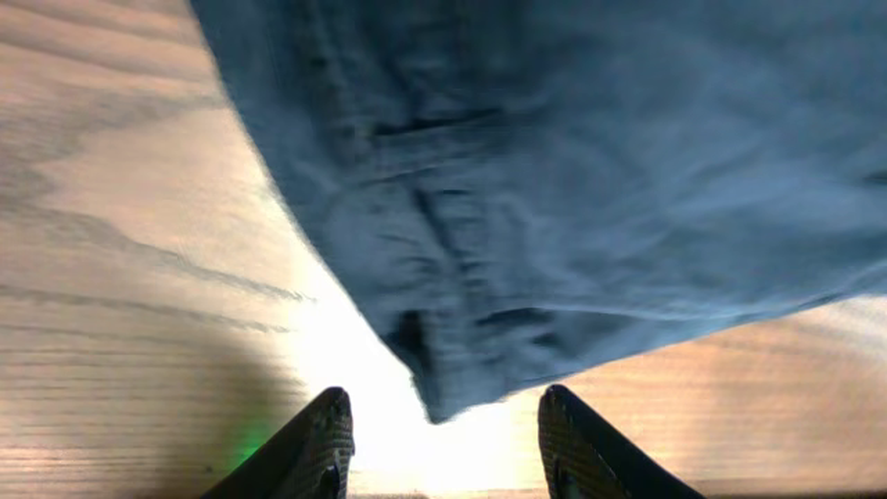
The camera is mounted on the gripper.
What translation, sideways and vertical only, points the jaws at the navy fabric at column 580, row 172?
48 mm right, 26 mm up
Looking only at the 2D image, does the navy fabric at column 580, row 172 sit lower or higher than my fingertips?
higher
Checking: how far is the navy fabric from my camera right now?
161 mm
